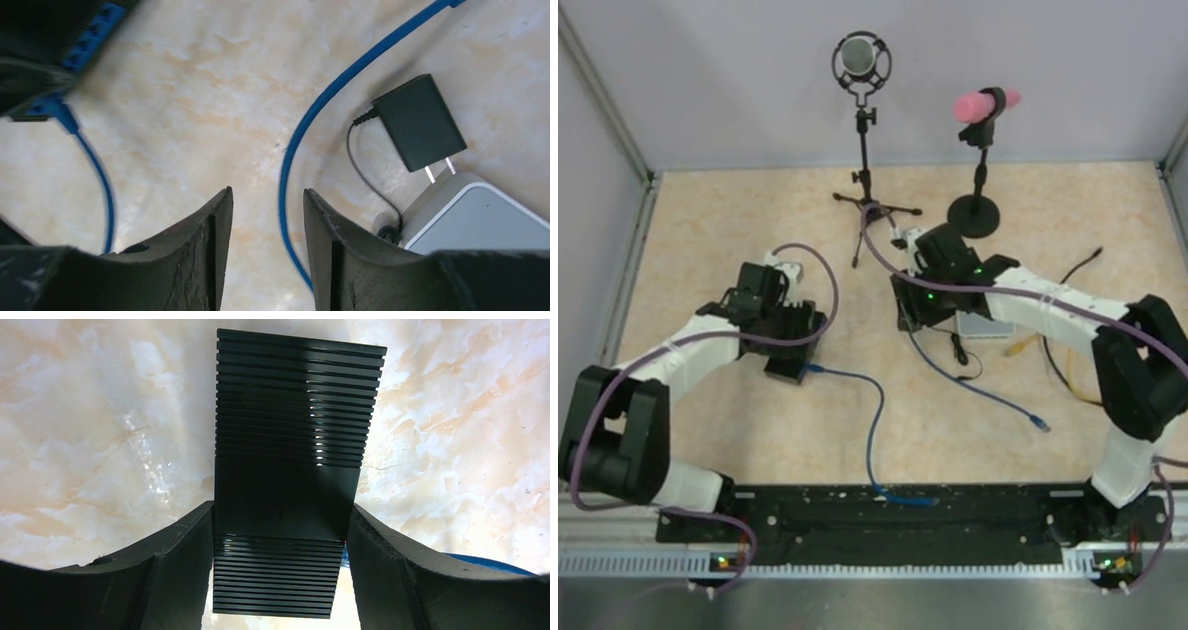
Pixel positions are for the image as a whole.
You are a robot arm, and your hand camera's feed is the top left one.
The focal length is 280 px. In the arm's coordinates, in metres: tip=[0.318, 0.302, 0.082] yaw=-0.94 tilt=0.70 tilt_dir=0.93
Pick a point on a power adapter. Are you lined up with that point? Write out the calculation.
Power adapter: at (417, 126)
Where the gripper would land if lowered straight down: (290, 167)
Error right in the picture ~ 0.079 m
Error up in the picture ~ 0.035 m
Picture right, in the arm's axes = (cos(yaw), sin(yaw)) = (cos(-0.94), sin(-0.94)) = (0.590, -0.808)
Picture up, in the arm's axes = (-sin(yaw), cos(yaw)) = (0.808, 0.590)
Move = error right * picture right + error up * picture up = 0.079 * (0.590, -0.808) + 0.035 * (0.808, 0.590) = (0.075, -0.043) m
Target = tip + move = (0.318, 0.302) + (0.075, -0.043) = (0.393, 0.259) m
Distance to move = sqrt(0.075**2 + (-0.043)**2) = 0.086 m
Lined up (within 0.02 m)? 0.086 >= 0.02, so no
